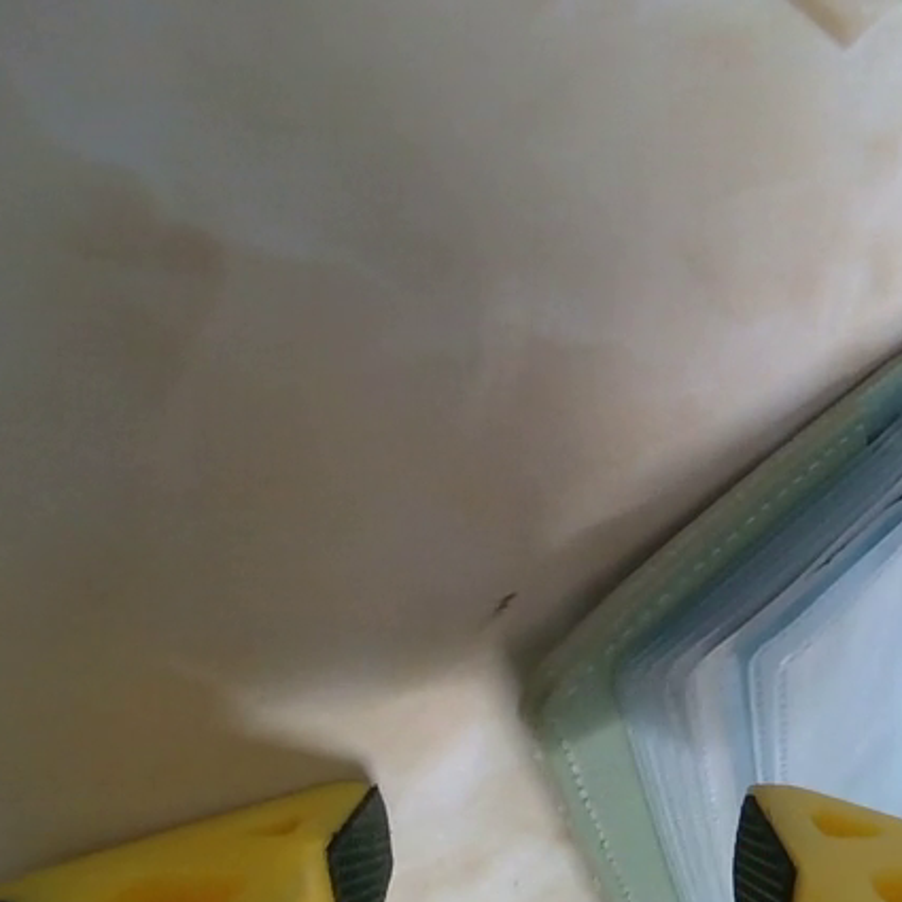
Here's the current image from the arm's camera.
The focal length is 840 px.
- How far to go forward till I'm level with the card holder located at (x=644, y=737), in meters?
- 0.010 m
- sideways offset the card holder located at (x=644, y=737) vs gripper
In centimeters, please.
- right 1.0 cm
